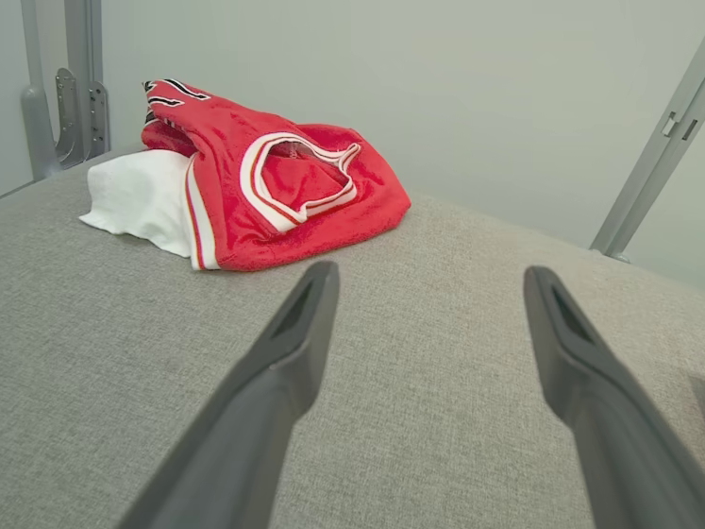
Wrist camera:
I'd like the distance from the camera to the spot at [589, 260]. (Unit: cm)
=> I'd estimate 45.3 cm.
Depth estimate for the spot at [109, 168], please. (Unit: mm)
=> Looks like 331 mm.
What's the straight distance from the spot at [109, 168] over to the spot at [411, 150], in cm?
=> I get 53.3 cm.
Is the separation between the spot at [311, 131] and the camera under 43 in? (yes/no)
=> Yes.
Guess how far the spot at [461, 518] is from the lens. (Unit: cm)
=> I'd say 21.1 cm.
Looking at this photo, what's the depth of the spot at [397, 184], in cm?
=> The depth is 43.3 cm.
